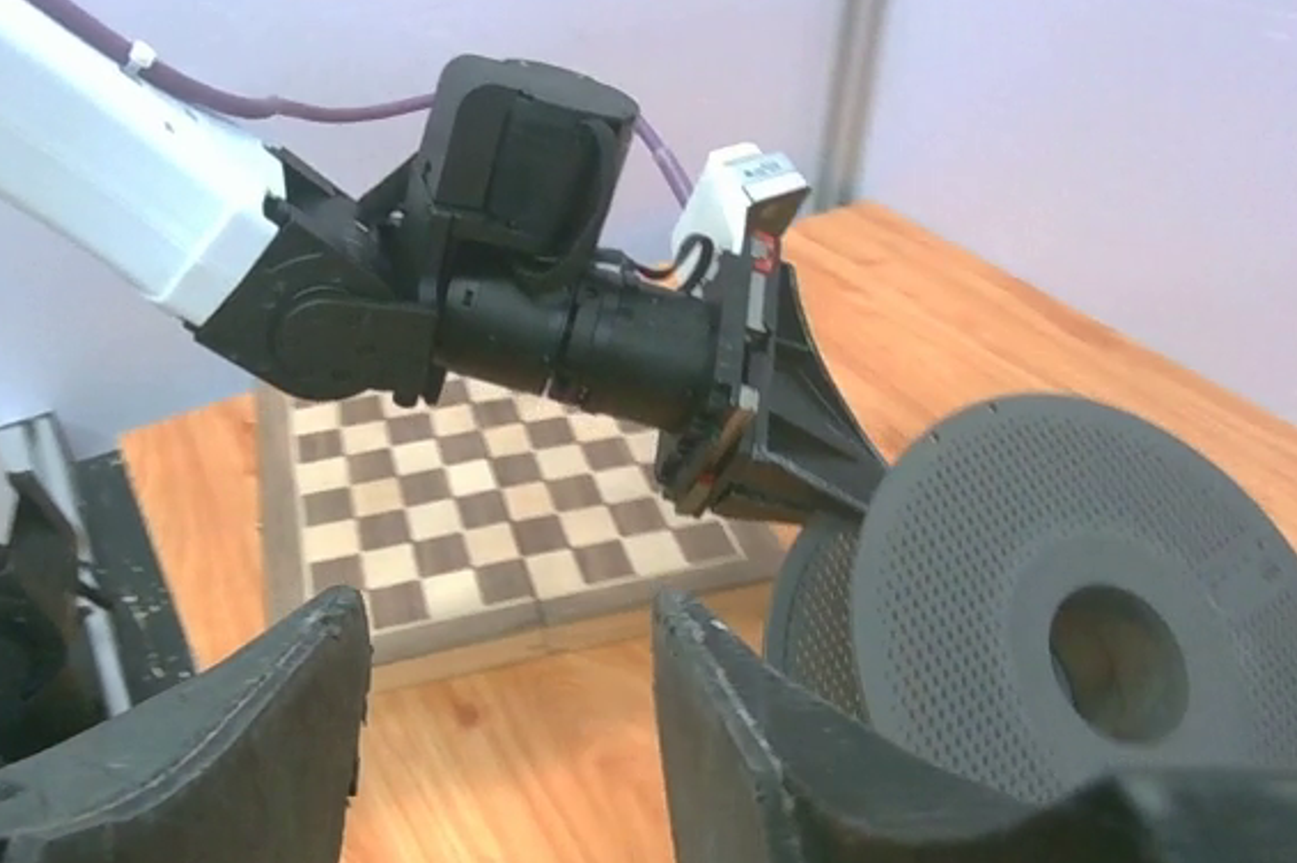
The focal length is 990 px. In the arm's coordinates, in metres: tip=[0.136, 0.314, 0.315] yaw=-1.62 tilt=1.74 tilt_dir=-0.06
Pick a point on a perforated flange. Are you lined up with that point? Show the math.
Perforated flange: at (1096, 625)
Spot straight below the gripper: below the image
Offset right in the image ≈ 0.190 m
Offset up in the image ≈ 0.129 m
Image right, in the arm's axes = (cos(yaw), sin(yaw)) = (cos(-1.62), sin(-1.62)) = (-0.049, -0.999)
Image up, in the arm's axes = (-sin(yaw), cos(yaw)) = (0.999, -0.049)
Move = offset right × image right + offset up × image up = 0.190 × (-0.049, -0.999) + 0.129 × (0.999, -0.049) = (0.120, -0.196) m
New position = tip + move = (0.136, 0.314) + (0.120, -0.196) = (0.256, 0.118) m
Length of the move = √(0.120² + (-0.196)²) = 0.230 m
Lined up (within 0.02 m)? 0.230 ≥ 0.02, so no
